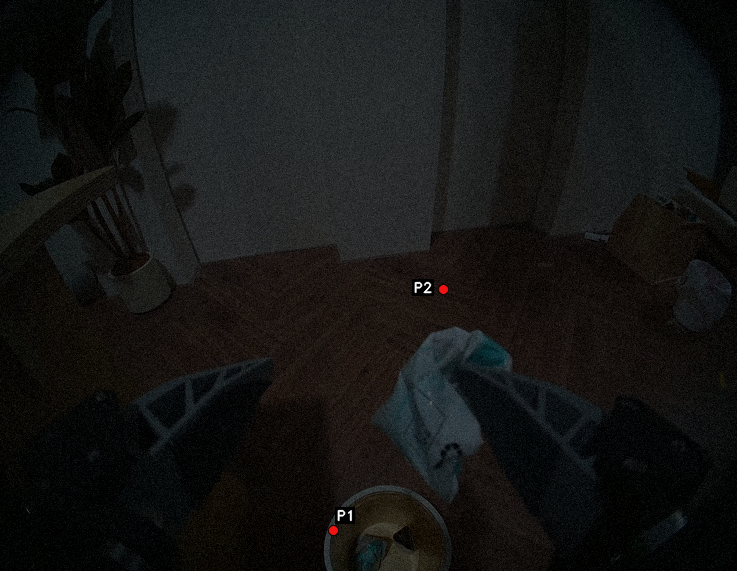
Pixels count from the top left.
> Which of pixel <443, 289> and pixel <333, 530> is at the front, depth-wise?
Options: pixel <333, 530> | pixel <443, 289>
pixel <333, 530>
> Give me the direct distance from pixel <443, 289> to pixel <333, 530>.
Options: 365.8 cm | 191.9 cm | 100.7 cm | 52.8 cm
100.7 cm
